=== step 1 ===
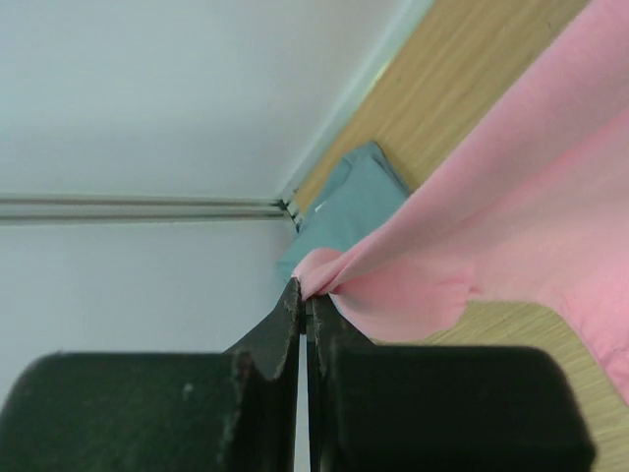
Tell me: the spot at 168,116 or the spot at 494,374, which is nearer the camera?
spot at 494,374
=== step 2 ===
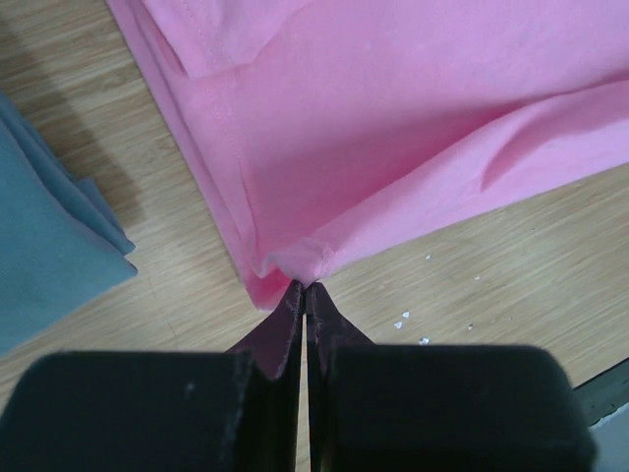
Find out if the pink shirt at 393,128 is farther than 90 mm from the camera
yes
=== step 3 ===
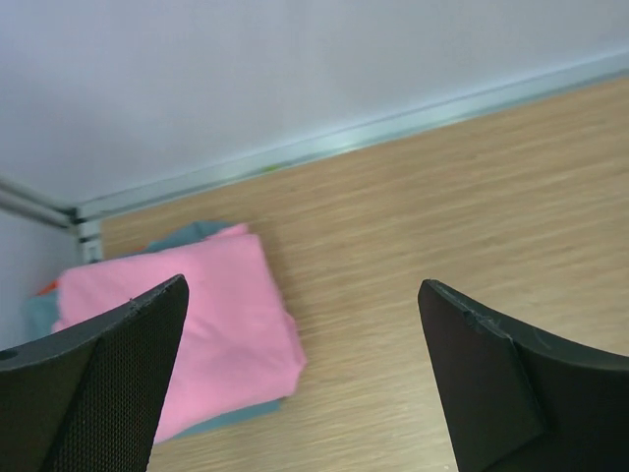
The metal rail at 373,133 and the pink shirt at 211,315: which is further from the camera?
metal rail
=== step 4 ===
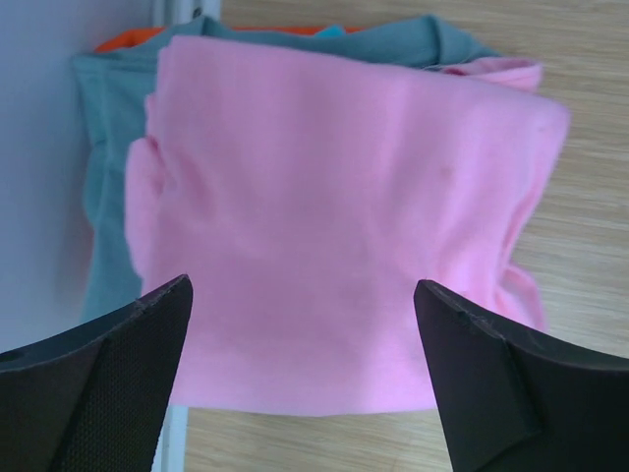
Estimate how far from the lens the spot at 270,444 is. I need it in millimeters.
328
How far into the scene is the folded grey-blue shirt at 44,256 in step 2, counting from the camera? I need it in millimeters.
140
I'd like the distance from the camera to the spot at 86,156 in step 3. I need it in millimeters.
445
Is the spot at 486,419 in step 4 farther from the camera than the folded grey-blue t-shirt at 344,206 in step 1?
no
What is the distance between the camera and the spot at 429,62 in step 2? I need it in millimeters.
206
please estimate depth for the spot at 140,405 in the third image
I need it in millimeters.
105
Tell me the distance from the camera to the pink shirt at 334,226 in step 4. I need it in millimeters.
199
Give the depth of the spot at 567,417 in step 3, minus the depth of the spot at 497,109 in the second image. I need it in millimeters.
-169
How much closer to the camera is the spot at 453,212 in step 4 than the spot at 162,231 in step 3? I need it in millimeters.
318
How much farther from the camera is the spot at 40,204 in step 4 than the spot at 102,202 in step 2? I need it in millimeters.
67
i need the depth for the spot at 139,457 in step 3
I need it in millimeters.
105
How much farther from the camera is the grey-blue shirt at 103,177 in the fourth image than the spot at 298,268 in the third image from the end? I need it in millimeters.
92
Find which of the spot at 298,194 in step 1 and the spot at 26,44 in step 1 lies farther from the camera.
spot at 298,194 in step 1
